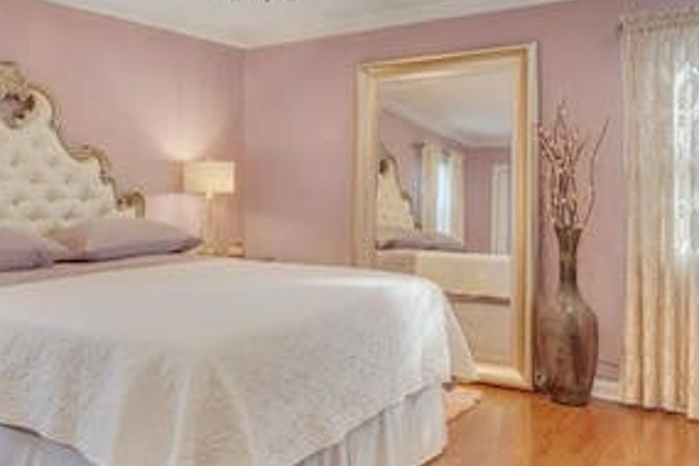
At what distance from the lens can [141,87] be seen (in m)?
4.69

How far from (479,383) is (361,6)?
2.63m

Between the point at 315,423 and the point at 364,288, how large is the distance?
0.79 m

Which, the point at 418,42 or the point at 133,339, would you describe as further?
the point at 418,42

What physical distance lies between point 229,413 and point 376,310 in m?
1.05

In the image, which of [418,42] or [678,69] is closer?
[678,69]

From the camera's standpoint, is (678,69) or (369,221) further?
(369,221)

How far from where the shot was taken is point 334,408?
261cm

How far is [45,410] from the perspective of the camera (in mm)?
2140

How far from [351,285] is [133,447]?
1.41m

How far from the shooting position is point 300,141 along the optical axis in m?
5.57

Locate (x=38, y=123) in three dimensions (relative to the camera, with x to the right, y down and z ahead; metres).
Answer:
(-1.82, -0.63, 3.81)

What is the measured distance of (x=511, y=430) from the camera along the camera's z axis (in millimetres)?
4080

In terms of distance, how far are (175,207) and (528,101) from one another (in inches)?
97.0

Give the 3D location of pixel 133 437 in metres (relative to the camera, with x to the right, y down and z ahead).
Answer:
(-0.62, 0.58, 1.96)

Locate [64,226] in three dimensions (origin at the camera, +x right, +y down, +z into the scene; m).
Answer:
(-1.69, -0.03, 3.94)

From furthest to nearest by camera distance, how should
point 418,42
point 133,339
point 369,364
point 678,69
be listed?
1. point 418,42
2. point 678,69
3. point 369,364
4. point 133,339

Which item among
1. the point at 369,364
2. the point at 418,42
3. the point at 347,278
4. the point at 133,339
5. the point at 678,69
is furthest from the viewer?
the point at 418,42

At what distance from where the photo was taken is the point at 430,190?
5.14m

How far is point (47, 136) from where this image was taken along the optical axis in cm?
387

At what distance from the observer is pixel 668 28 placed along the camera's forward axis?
428cm

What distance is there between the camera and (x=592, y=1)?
4.55 meters

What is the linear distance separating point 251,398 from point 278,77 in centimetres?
389
